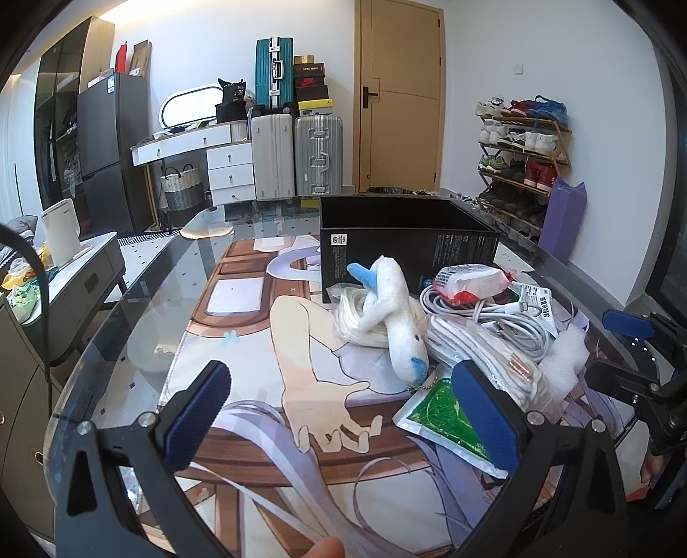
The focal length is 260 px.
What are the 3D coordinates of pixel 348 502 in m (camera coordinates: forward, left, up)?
(0.101, -0.003, -0.111)

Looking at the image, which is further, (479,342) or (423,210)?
(423,210)

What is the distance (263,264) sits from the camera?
1.030ft

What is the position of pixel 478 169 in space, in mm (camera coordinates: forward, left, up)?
(1567, -968, 823)

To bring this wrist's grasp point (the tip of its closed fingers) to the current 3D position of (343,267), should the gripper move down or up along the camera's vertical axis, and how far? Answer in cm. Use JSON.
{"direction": "up", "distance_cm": 5.0}

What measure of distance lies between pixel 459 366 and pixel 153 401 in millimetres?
197

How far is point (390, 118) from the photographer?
2.078 meters

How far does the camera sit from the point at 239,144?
62.28 inches

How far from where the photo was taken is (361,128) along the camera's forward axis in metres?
2.098

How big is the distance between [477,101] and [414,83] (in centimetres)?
64.2

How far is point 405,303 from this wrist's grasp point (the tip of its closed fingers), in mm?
59

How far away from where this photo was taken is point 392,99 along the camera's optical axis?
1970 mm

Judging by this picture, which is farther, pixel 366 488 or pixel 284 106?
pixel 284 106

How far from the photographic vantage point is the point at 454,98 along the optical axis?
189.6 centimetres

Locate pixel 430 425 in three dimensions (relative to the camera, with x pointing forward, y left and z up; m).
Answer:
(0.133, -0.052, -0.082)

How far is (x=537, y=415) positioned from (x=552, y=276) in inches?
14.15

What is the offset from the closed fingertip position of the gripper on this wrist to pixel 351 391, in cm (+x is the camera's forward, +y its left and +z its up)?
(3.5, -0.7, -3.6)

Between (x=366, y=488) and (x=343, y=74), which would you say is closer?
(x=366, y=488)

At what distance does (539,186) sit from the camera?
3.663 feet

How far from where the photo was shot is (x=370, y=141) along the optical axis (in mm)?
2180

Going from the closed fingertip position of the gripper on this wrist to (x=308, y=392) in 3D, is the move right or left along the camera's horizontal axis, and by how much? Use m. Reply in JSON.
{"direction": "left", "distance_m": 0.022}

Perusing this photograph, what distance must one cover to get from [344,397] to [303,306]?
0.348ft

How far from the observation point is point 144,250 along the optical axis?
1.439m

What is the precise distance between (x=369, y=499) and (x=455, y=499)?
4.7 centimetres

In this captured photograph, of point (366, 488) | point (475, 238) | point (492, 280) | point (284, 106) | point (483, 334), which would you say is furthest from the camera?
point (284, 106)

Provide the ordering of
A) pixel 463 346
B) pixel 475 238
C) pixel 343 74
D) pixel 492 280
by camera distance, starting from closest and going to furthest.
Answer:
pixel 463 346 < pixel 492 280 < pixel 475 238 < pixel 343 74

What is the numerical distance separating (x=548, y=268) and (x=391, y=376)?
0.349m
